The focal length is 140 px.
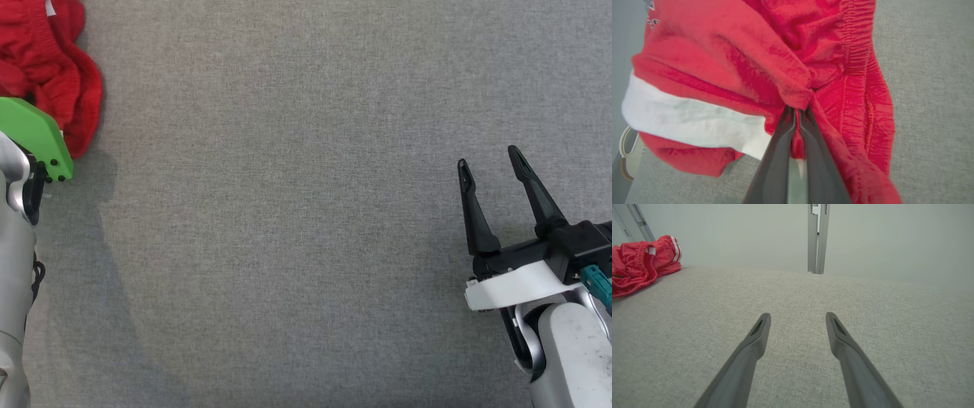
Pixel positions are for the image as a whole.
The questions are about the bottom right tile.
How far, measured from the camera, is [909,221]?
43.1 cm

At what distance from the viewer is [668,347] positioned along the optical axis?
0.16 m

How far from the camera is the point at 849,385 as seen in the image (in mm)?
66

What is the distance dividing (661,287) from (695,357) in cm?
25.1

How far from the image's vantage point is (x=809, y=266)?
63.6cm

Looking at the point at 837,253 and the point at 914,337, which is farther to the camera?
the point at 837,253

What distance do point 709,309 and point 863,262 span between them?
0.55 meters

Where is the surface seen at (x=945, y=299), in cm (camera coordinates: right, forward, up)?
(25.4, 22.2, 0.9)

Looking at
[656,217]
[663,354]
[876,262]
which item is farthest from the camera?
[656,217]

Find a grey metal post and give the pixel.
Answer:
(817,238)

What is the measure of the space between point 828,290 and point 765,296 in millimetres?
112

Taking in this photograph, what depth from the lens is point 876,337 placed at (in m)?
0.16

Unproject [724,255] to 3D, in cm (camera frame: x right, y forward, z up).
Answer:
(-36.6, 74.1, 26.7)

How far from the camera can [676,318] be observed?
0.665 ft

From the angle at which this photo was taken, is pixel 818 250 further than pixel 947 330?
Yes

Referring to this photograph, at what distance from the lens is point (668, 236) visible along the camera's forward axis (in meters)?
0.35

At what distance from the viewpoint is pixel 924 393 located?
11.2 cm

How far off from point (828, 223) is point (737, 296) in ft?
1.49
